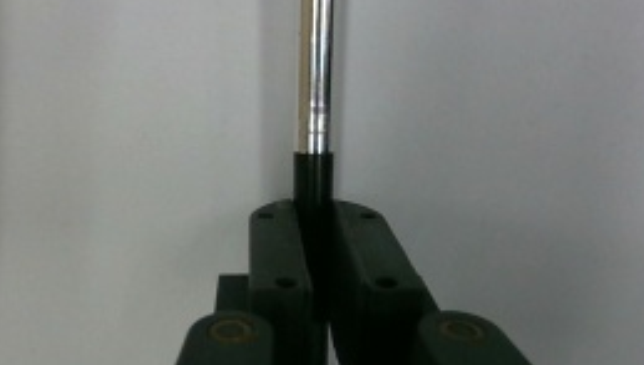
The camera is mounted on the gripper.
Given 66 mm, is the spot at pixel column 200, row 249 nearer the camera than that?
Answer: No.
Given 200 mm, is the spot at pixel column 478, row 3 nearer the camera than that?
Answer: Yes.
Given 47 mm, is the spot at pixel column 640, row 58 nearer the camera than that?
Answer: No.
Given 200 mm, is the spot at pixel column 331, row 1 nearer the camera than that?
Answer: Yes.
